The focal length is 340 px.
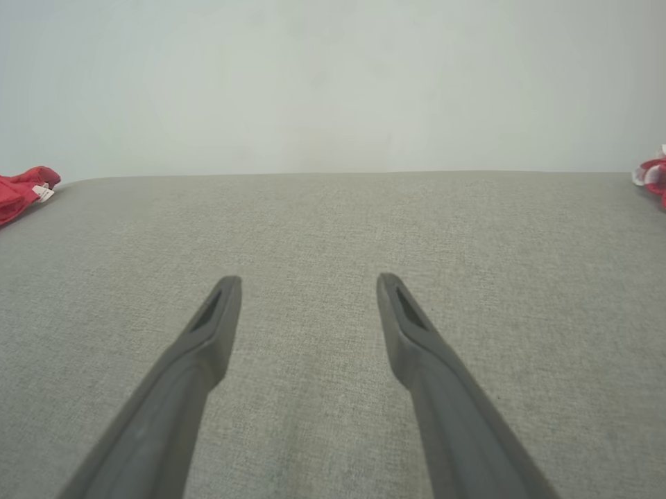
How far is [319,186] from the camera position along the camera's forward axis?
39.3 cm

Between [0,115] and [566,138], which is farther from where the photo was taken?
[0,115]

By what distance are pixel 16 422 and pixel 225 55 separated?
0.566m

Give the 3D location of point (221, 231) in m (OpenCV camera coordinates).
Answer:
(-0.103, -0.017, 0.313)

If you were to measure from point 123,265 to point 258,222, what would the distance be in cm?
12.3

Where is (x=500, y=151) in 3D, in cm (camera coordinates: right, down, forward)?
(25.4, -14.8, 52.8)

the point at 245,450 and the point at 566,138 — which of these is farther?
the point at 566,138

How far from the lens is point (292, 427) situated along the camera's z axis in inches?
6.14

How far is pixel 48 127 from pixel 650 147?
109.5 centimetres

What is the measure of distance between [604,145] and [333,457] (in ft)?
1.859

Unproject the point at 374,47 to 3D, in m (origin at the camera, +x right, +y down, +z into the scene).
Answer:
(0.060, -0.289, 0.505)

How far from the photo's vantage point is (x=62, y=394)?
7.35 inches

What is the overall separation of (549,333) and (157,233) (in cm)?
32.8

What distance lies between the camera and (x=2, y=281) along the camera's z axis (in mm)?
292

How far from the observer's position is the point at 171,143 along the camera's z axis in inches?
26.20

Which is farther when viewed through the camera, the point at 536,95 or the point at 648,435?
the point at 536,95

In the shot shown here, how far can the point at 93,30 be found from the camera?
59.5 centimetres

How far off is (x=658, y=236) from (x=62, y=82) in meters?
0.935

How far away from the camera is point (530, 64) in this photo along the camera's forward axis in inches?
18.40

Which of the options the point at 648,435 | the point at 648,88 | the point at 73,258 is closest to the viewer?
the point at 648,435

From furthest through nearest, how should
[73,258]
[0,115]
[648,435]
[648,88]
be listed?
1. [0,115]
2. [648,88]
3. [73,258]
4. [648,435]

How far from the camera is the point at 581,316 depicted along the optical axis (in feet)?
0.622

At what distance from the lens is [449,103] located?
1.691ft
